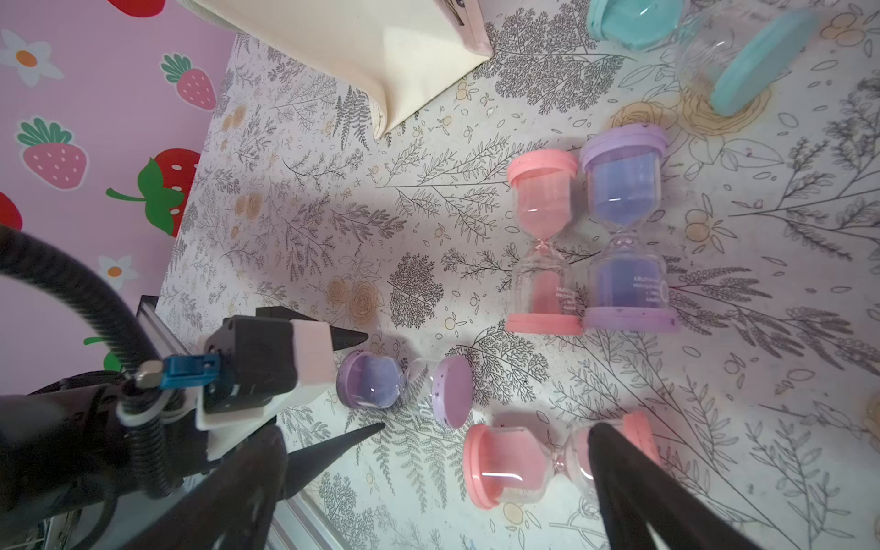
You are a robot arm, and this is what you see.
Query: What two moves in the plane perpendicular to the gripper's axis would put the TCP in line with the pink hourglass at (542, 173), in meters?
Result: 0.064 meters to the right, then 0.053 meters up
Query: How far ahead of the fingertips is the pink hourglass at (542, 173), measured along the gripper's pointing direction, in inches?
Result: 5.1 inches
